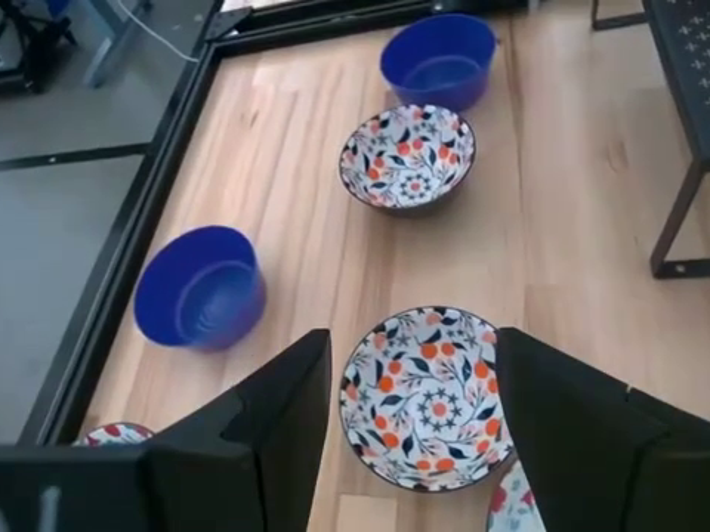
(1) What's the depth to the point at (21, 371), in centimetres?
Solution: 167.4
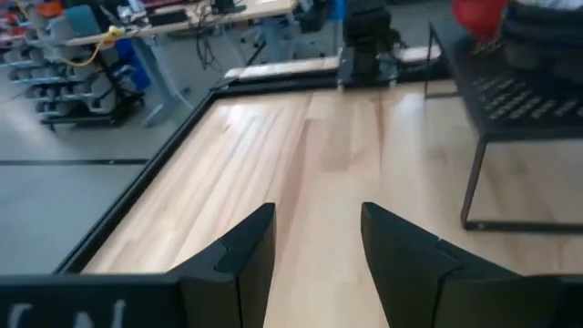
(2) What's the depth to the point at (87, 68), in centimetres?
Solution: 260.6
